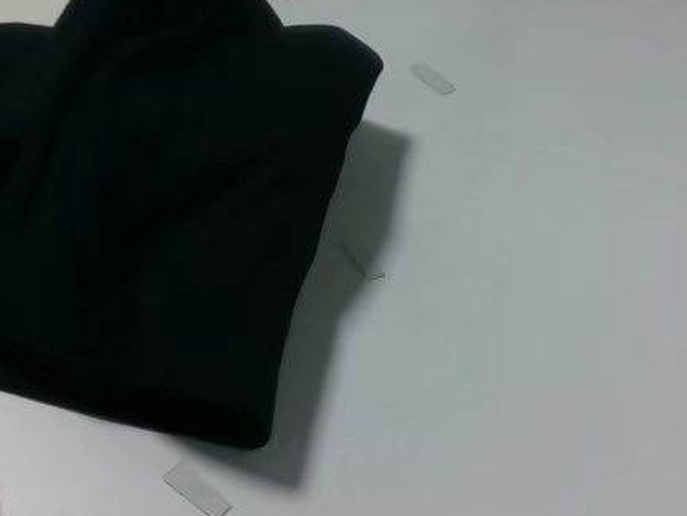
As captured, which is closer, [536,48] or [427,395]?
[427,395]

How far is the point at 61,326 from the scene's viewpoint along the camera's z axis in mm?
406

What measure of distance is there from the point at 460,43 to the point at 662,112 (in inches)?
5.08

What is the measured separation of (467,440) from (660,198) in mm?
195

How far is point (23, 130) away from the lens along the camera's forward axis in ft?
1.456

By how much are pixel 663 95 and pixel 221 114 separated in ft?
0.950

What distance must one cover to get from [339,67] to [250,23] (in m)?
0.050

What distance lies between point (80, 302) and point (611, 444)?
0.237 meters

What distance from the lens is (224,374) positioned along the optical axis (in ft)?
1.294

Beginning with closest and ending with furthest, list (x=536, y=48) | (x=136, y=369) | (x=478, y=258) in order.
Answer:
(x=136, y=369) < (x=478, y=258) < (x=536, y=48)

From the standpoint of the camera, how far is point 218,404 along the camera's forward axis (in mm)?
390

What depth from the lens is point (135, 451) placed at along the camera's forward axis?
1.360 feet

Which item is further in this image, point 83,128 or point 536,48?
point 536,48

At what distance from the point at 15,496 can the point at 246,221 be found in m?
0.148

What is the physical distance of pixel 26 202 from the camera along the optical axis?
16.89 inches

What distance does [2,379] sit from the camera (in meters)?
0.422

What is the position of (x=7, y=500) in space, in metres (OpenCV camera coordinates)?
(-0.134, 0.097, 0.396)

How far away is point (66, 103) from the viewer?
17.43 inches

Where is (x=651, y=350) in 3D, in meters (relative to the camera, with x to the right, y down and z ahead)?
(0.146, 0.044, 0.470)

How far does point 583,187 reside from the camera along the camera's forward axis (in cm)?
53.7

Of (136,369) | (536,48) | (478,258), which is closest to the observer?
(136,369)

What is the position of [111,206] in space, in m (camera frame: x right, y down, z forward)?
(-0.102, -0.022, 0.425)
